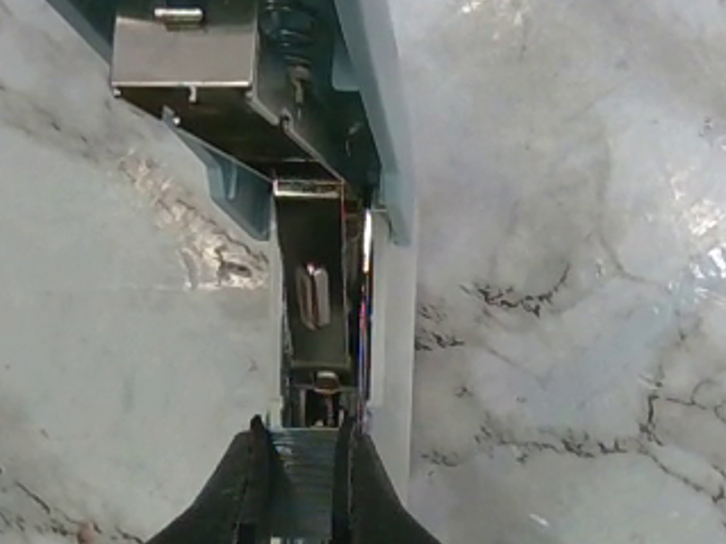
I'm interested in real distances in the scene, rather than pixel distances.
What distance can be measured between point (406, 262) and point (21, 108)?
89 mm

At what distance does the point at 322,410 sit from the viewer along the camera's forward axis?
0.153 meters

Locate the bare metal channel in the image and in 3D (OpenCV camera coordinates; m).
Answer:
[319,292], at (-0.007, 0.004, 0.147)

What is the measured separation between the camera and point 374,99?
0.098m

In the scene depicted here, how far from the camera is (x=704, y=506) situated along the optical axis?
0.608ft

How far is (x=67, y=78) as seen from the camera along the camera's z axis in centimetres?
18.7

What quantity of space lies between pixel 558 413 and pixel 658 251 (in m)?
0.039

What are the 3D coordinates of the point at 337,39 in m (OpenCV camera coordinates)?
(-0.002, -0.022, 0.086)

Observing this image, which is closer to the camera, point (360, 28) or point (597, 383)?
point (360, 28)

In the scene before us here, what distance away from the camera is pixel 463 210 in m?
0.182

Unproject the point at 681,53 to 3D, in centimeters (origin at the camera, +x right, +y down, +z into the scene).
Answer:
(6.0, -4.1, 17.2)

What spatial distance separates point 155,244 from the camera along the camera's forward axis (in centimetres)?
19.1

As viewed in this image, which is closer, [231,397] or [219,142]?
[219,142]

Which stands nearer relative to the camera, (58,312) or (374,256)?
(374,256)

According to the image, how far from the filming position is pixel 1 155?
0.630ft

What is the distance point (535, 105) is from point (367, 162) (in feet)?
0.206

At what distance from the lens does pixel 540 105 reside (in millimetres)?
177

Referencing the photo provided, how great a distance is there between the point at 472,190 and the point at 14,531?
13.3 cm
